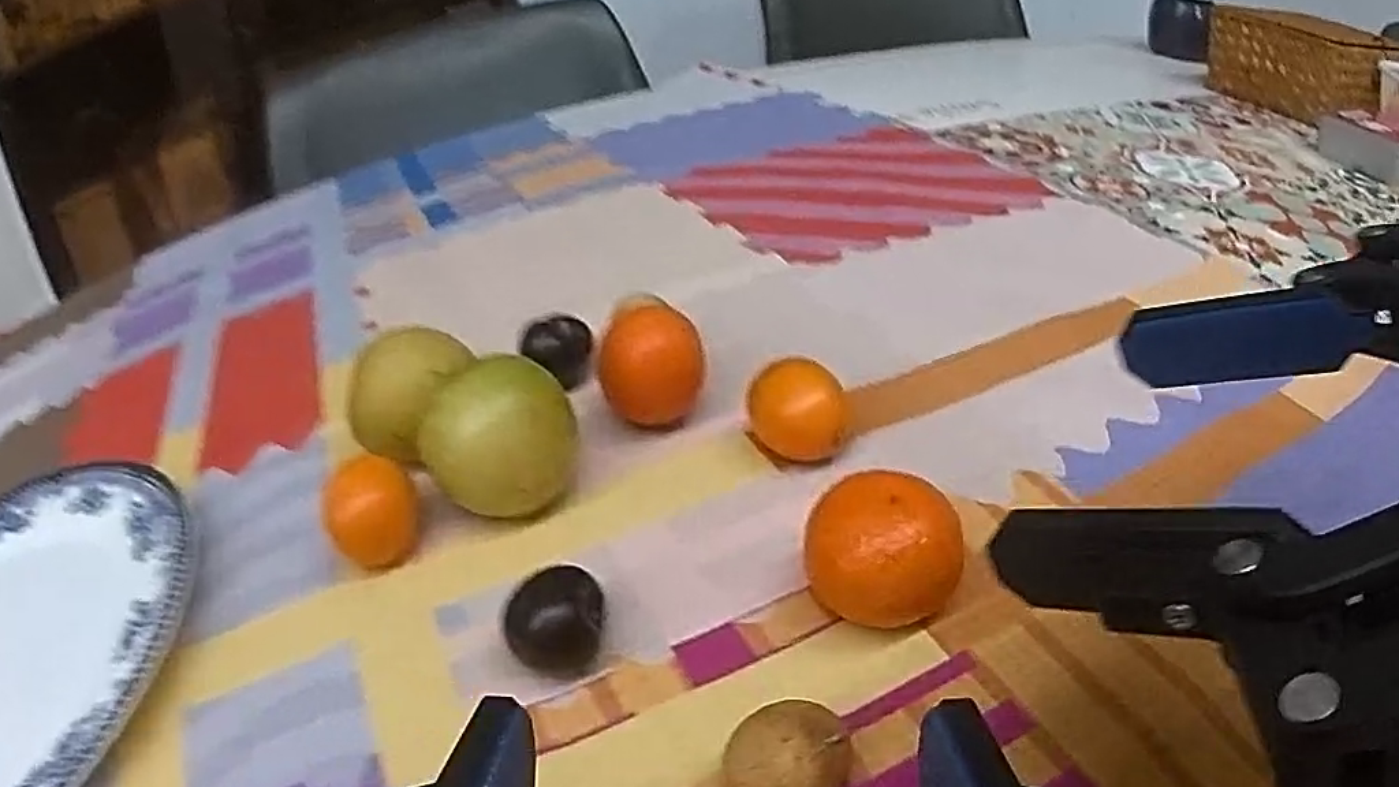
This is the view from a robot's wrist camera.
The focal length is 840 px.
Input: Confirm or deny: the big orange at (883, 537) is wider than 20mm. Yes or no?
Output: Yes
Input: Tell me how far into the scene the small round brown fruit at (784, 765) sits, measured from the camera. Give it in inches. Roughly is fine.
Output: I'd say 6in.
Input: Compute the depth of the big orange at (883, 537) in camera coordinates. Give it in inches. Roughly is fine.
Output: Maybe 8in.
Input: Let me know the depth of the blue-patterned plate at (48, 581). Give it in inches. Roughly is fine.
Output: That's 10in.
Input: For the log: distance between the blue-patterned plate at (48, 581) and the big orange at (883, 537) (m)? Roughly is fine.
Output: I get 0.31m.
